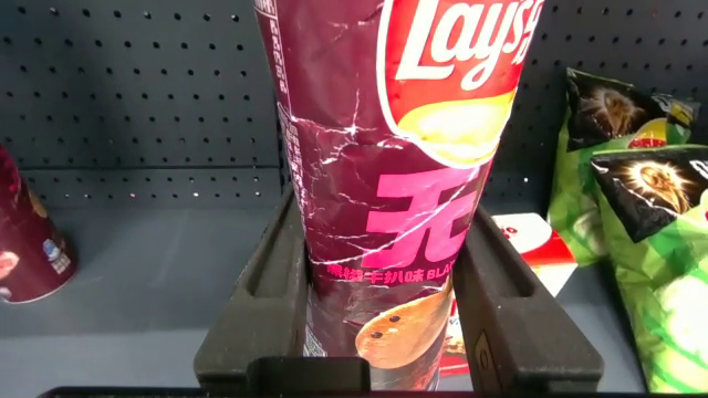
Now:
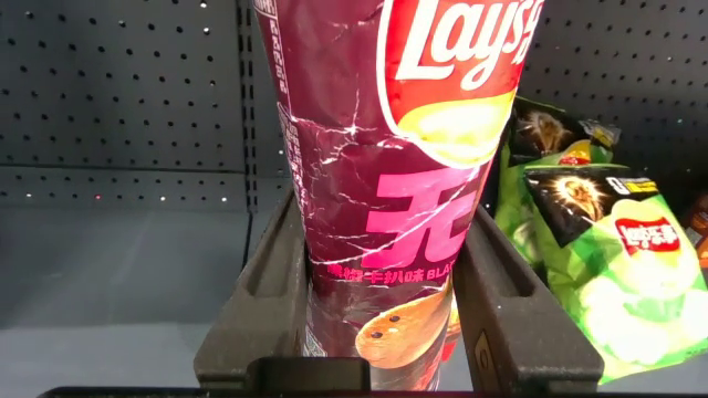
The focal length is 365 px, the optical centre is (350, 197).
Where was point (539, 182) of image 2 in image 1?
[609, 170]
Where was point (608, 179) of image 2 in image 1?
[692, 163]
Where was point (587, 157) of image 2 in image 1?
[663, 138]
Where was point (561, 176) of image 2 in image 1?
[635, 161]
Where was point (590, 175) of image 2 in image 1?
[668, 159]
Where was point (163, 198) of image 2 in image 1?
[196, 195]
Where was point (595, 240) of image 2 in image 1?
[680, 235]
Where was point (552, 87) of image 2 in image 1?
[620, 59]
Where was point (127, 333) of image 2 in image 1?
[169, 339]
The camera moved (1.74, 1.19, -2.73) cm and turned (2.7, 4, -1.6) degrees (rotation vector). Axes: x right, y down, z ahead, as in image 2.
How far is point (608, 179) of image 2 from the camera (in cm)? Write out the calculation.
Match in image 1: (692, 163)
Lens distortion: small
With the camera's turn undone = (692, 163) rotated by (-2.7, -4, 1.6) degrees = (647, 190)
Parallax in x = 647 - 608 = 39 px
Pixels from centre = 647 - 350 = 297 px
Depth = (focal length * move right - pixels from centre * move ahead) / parallax = (365 * 1.74 - 297 * (-2.73)) / 39 = (635.1 - (-810.81)) / 39 = 1445.91 / 39 = 37.1 cm
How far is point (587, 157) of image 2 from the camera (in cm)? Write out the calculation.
Match in image 1: (663, 138)
Lens distortion: small
With the camera's turn undone = (663, 138) rotated by (-2.7, -4, 1.6) degrees = (621, 166)
Parallax in x = 621 - 587 = 34 px
Pixels from centre = 621 - 350 = 271 px
Depth = (focal length * move right - pixels from centre * move ahead) / parallax = (365 * 1.74 - 271 * (-2.73)) / 34 = (635.1 - (-739.83)) / 34 = 1374.93 / 34 = 40.4 cm
